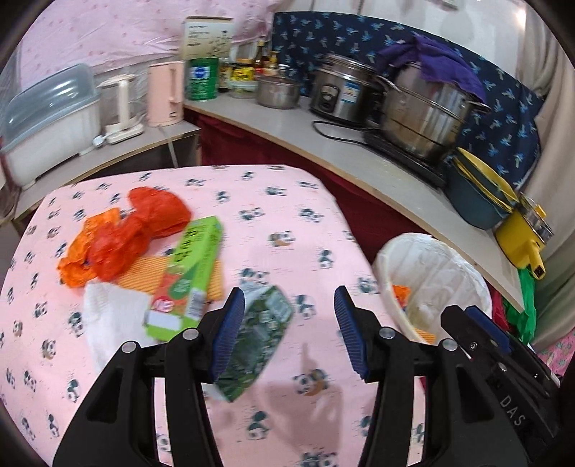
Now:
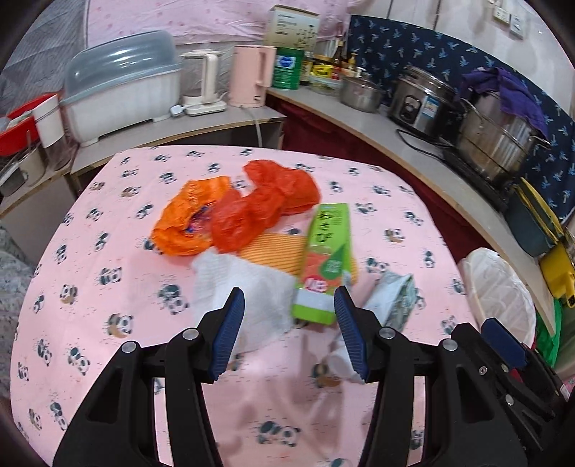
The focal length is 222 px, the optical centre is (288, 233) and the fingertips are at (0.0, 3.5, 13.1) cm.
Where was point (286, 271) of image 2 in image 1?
[150, 293]
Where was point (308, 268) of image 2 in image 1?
[160, 290]
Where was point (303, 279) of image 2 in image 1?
[153, 300]
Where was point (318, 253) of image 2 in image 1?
[172, 274]
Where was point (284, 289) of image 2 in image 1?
[144, 311]
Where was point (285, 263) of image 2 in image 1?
[150, 285]
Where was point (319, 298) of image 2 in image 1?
[165, 318]
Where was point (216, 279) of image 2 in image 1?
[99, 305]
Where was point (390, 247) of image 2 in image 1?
[274, 252]
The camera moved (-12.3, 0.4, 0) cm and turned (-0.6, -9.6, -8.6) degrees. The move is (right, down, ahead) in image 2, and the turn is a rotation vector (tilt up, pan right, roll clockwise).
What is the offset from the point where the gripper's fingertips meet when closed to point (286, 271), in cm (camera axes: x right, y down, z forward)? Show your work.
Match in image 1: (150, 293)
Lens distortion: too large to triangulate
Depth ≈ 23.0 cm
Right of the camera = (x - centre x) · depth / focal length = (286 - 288) · 23.0 / 222 = -0.2 cm
Down from the camera = (y - centre y) · depth / focal length = (271 - 233) · 23.0 / 222 = 3.9 cm
From the fingertips = (right, down, depth) - fingertips = (-0.2, 3.9, 23.0) - (0.0, 3.5, 13.1) = (-0.2, 0.4, 9.9) cm
Between the fingers? no
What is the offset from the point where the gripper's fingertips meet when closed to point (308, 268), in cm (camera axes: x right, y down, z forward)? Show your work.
Match in image 1: (160, 290)
Lens distortion: too large to triangulate
Depth ≈ 21.2 cm
Right of the camera ≈ 2.0 cm
Down from the camera ≈ 3.5 cm
From the fingertips = (right, down, depth) - fingertips = (2.0, 3.5, 21.2) - (0.0, 3.5, 13.1) = (2.0, 0.0, 8.1) cm
Between the fingers? no
